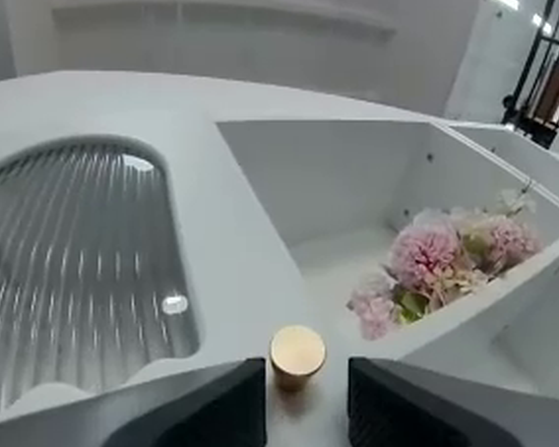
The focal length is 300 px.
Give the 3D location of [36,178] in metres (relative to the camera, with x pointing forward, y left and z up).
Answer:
(0.207, 0.199, 0.036)

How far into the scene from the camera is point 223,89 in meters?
1.294

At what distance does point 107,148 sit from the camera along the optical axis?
250mm

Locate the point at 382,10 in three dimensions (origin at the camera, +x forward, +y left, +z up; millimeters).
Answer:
(3651, -1472, 3141)

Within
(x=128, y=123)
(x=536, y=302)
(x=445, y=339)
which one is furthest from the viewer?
(x=536, y=302)

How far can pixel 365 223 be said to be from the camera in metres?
0.573

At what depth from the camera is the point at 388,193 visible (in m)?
0.546

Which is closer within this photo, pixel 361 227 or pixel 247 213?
pixel 247 213

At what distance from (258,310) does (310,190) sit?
0.347m

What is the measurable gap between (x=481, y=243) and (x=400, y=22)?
196.32 inches

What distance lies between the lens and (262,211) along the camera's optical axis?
19.5cm

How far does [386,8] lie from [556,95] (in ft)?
8.741

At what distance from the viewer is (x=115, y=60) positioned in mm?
3215

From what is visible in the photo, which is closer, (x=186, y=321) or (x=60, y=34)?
(x=186, y=321)

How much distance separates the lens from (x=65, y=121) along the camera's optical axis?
280 mm

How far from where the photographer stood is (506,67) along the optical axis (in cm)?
436.2

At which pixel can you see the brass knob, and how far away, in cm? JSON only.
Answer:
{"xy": [300, 353], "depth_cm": 10.4}

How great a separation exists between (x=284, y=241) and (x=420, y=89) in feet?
16.743
